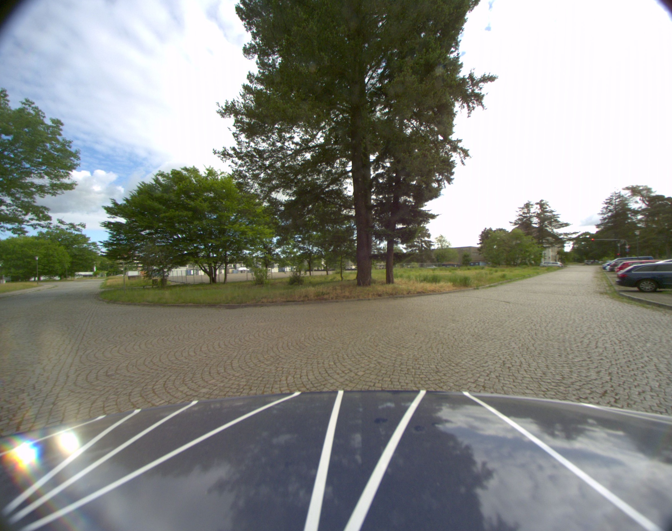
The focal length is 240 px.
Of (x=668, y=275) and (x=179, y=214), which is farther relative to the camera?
(x=179, y=214)

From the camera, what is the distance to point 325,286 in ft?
56.5

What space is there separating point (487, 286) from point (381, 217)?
30.9 feet

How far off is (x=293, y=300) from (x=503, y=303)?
9.44m

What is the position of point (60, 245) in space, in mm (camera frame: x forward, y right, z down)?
(74371, -81802, -5971)

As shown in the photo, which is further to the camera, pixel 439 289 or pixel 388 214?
pixel 388 214

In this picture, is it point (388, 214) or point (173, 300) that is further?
point (388, 214)

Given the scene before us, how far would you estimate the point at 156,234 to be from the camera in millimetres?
21596

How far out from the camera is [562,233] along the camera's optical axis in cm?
7288

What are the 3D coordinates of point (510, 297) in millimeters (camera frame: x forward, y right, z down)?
(11917, 8754, 1599)

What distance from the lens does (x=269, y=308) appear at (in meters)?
11.4

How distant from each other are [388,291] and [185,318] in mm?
9581

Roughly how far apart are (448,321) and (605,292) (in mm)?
13417

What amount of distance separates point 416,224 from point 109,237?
2397 cm

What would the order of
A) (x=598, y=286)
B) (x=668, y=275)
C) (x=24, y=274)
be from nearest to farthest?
1. (x=668, y=275)
2. (x=598, y=286)
3. (x=24, y=274)

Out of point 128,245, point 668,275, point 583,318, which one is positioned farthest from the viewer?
point 128,245

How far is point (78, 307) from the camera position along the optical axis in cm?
1379

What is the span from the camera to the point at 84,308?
13.5m

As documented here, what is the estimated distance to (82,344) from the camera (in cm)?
608

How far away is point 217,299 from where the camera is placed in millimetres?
12790

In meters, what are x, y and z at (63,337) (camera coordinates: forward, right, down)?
(6.90, -7.56, 2.00)

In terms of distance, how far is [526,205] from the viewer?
244 feet

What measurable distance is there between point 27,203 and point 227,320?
2420 cm
